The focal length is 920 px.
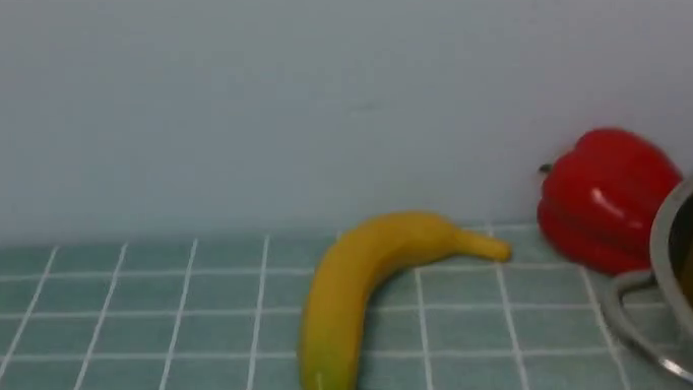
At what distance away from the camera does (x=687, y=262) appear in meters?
0.456

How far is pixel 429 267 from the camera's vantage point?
1.811 feet

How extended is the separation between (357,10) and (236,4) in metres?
0.067

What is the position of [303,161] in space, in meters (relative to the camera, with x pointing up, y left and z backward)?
(0.020, 0.027, -0.564)

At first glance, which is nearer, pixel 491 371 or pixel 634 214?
pixel 491 371

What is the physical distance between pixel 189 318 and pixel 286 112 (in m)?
0.134

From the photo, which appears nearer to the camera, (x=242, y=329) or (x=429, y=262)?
(x=242, y=329)

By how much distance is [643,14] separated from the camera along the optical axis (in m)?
0.533

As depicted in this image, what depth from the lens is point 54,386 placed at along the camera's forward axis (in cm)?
46.8

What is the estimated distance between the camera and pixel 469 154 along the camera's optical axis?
0.569m

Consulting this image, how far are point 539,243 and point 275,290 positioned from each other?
0.534ft

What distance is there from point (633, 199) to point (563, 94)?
7.6 cm

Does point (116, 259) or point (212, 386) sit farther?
point (116, 259)

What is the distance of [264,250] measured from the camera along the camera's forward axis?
57.2cm

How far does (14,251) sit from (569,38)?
1.195ft

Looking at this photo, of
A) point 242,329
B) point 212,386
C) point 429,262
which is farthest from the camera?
point 429,262

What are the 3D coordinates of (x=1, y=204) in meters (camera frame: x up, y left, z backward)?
(-0.006, 0.220, -0.569)

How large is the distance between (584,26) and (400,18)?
0.336 feet

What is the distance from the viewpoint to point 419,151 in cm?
56.6

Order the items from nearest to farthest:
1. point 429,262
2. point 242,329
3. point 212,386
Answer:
point 212,386 < point 242,329 < point 429,262

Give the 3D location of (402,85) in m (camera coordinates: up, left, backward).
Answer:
(0.063, -0.032, -0.540)

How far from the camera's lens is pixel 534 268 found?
0.547 meters

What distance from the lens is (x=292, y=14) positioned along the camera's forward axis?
1.677 feet
